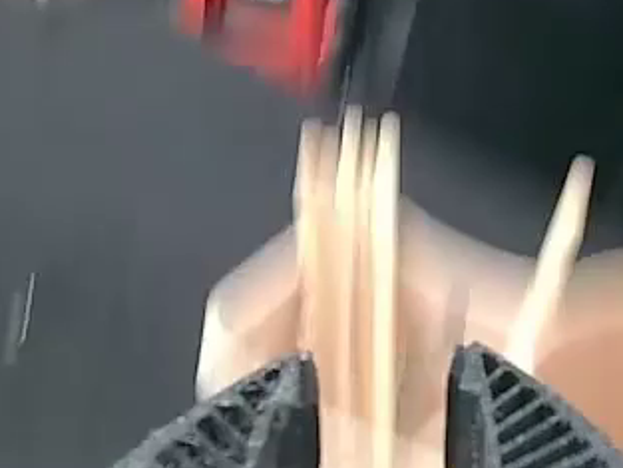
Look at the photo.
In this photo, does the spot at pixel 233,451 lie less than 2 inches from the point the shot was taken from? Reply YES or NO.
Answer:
NO
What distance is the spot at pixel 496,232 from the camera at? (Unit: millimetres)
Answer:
491 millimetres
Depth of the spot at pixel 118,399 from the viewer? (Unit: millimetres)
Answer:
384 millimetres
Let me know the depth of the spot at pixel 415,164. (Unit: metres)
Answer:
0.532 metres
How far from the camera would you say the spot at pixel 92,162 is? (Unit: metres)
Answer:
0.500 metres
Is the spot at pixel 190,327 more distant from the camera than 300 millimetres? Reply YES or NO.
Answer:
YES
